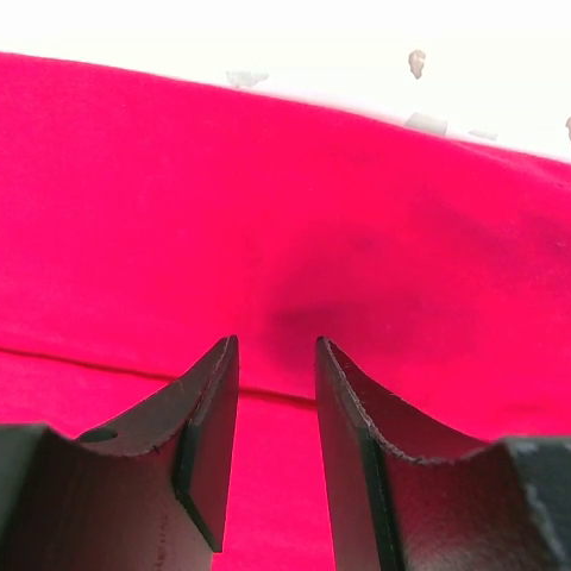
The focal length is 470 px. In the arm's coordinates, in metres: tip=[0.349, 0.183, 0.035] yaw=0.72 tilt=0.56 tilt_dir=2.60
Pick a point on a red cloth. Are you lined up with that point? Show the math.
Red cloth: pixel (107, 219)
Where the gripper would land: (287, 321)
Offset right in the picture ≈ -0.064 m
Offset up in the picture ≈ 0.036 m
Picture right, in the arm's axes = (cos(yaw), sin(yaw)) = (cos(0.72), sin(0.72)) = (0.752, 0.659)
Picture up, in the arm's axes = (-sin(yaw), cos(yaw)) = (-0.659, 0.752)
Move = offset right · picture right + offset up · picture up = -0.064 · (0.752, 0.659) + 0.036 · (-0.659, 0.752) = (-0.072, -0.015) m
Target = tip + move = (0.349, 0.183) + (-0.072, -0.015) = (0.277, 0.168) m
Length of the move = √((-0.072)² + (-0.015)²) = 0.074 m
Lined up (within 0.02 m)? 0.074 ≥ 0.02, so no
